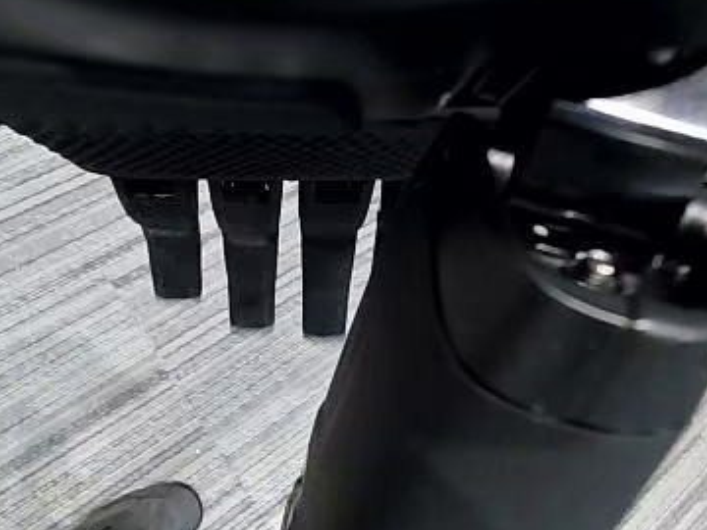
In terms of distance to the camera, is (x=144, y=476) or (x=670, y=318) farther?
(x=144, y=476)

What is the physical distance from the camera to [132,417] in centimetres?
53.8

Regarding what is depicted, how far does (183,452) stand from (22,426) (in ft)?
0.472

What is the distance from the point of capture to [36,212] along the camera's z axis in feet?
1.784

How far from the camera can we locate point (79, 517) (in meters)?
0.505

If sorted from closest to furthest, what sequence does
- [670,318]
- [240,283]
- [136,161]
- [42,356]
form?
[670,318]
[136,161]
[240,283]
[42,356]

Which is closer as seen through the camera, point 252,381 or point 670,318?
point 670,318

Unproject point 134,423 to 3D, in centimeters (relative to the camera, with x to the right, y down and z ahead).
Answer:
(-20.4, 14.8, 53.7)

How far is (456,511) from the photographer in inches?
2.64

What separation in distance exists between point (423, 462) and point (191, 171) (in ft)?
0.168

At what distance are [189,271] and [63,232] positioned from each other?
0.457 metres

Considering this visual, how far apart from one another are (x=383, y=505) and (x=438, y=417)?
0.058ft

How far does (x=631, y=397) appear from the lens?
0.178ft

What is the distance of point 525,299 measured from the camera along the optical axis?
2.06 inches

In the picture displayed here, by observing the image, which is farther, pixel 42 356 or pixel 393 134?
pixel 42 356

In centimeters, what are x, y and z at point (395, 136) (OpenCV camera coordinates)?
(0.5, -1.5, 7.2)

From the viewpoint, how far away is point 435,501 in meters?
0.068

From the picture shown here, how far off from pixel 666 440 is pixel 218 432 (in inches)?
21.47

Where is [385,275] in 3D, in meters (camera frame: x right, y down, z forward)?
(0.003, 0.001, 0.064)

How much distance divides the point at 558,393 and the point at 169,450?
55.0 centimetres

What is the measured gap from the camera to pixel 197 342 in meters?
0.571

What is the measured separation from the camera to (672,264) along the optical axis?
0.057 metres

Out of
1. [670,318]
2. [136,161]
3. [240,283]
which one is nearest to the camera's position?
[670,318]
